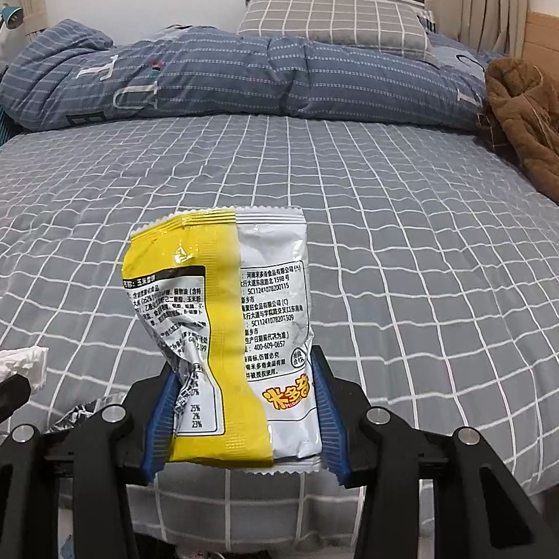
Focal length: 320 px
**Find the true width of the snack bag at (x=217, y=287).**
Looks like 5.4 cm.

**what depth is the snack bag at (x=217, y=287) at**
Depth: 11.1 cm.

